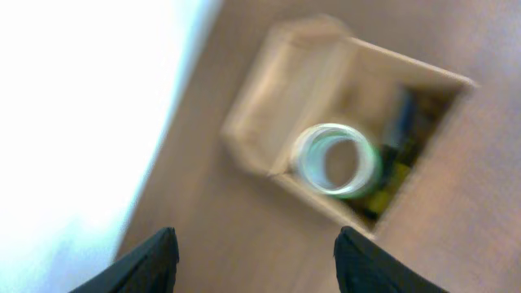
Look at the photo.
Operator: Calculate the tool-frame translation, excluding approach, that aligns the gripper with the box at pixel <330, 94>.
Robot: right: 10.2 centimetres, then down: 3.0 centimetres
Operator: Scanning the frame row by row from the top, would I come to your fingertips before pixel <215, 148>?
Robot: no
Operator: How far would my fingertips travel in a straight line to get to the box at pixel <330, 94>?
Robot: ~33.3 centimetres
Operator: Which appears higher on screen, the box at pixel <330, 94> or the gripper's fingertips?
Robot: the box at pixel <330, 94>
